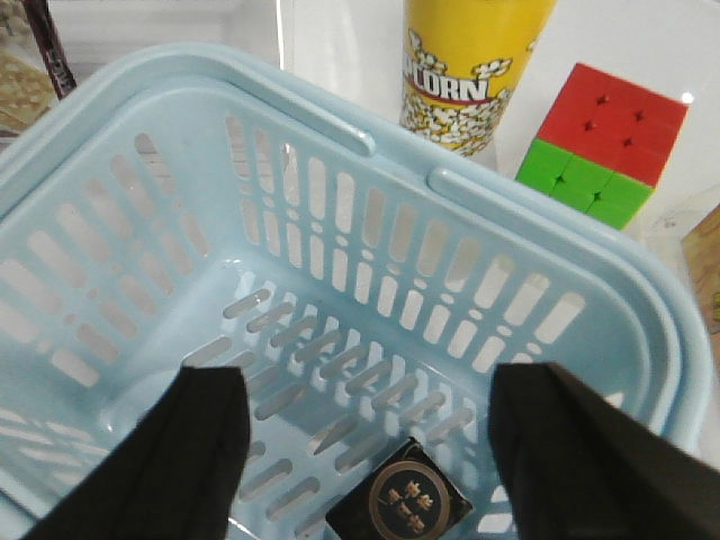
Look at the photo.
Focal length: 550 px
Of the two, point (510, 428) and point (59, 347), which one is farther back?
That would be point (59, 347).
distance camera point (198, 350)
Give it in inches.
Around 15.8 inches.
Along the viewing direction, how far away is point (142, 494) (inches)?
Roughly 3.0 inches.
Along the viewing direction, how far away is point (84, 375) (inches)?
It's roughly 13.9 inches from the lens.
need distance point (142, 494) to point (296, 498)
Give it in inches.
I'd say 12.0 inches.
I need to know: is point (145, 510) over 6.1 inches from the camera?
nope
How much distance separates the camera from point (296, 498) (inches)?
14.0 inches or so.
